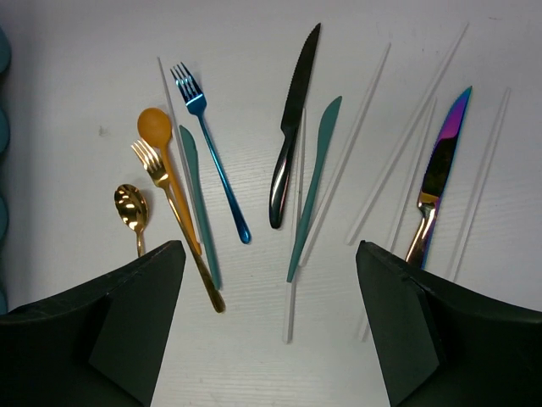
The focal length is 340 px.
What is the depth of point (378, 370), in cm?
29.2
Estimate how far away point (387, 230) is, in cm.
30.3
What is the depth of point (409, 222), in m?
0.30
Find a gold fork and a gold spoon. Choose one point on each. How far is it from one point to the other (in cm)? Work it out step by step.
Gold fork: pixel (151, 161), depth ≈ 38.2 cm
Gold spoon: pixel (130, 203), depth ≈ 36.6 cm
Offset in the image plane ≈ 5.0 cm
Depth offset = 38.2 − 36.6 = 1.6 cm
Straight-line distance = √(offset in the image plane² + depth offset²) = √(5.0² + 1.6²) = 5.2 cm
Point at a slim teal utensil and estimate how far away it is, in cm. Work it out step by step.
Location: (328, 120)
Edge pixels: (287, 282), (333, 100)
Apparent size = √((333 − 287)² + (282 − 100)²) = 188 px
True size ≈ 18.4 cm
Depth = focal length × true size / apparent size = 340 × 18.4 / 188 = 33.3 cm
